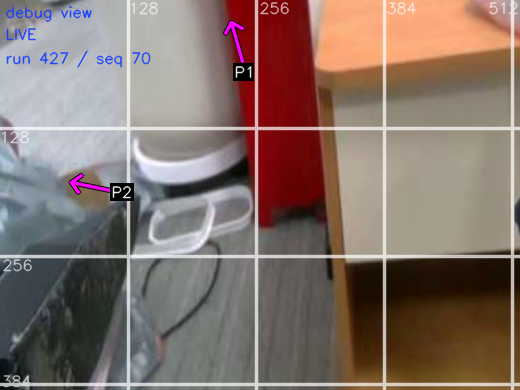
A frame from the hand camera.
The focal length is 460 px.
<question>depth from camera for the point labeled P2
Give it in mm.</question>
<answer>The range from the camera to the point labeled P2 is 885 millimeters.</answer>
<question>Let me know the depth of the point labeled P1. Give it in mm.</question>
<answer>The point labeled P1 appears at a camera distance of 903 millimeters.</answer>
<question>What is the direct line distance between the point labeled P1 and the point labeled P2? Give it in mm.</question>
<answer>Measured in 3D, the distance from the point labeled P1 to the point labeled P2 is 385 millimeters.</answer>
